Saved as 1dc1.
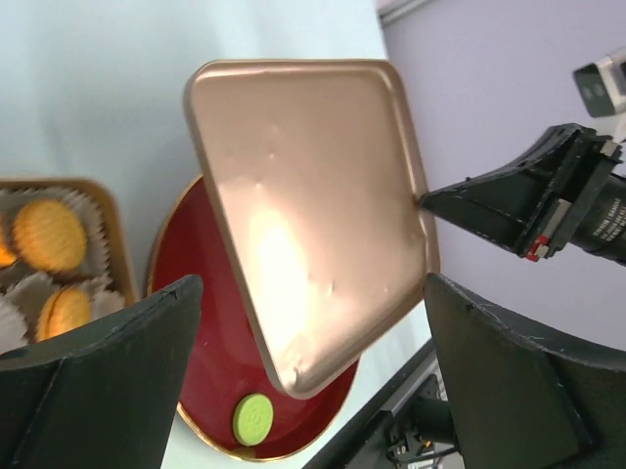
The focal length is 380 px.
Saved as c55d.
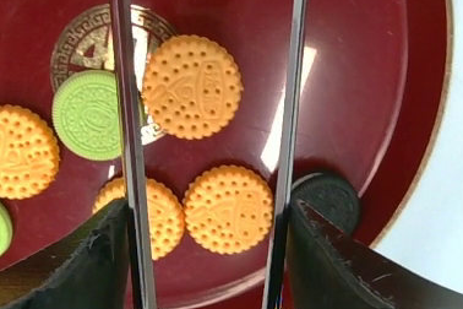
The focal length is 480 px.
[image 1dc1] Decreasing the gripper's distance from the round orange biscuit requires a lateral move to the left.
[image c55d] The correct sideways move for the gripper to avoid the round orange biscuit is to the right.
